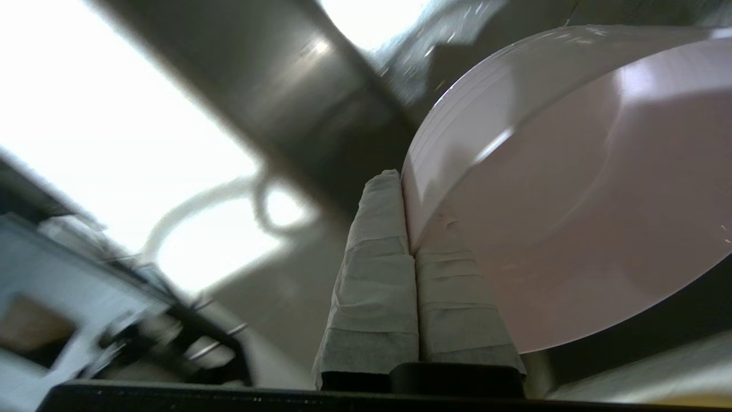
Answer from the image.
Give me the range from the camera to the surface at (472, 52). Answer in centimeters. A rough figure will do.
Around 33 cm.
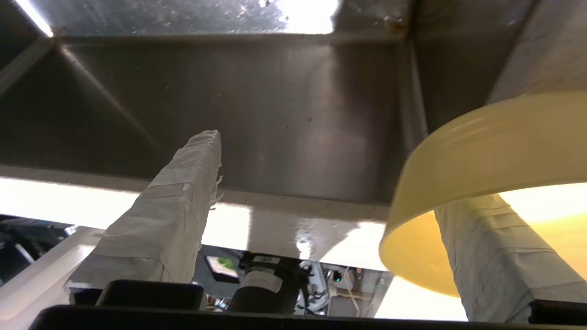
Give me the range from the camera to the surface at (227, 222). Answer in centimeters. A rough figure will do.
Around 27 cm.
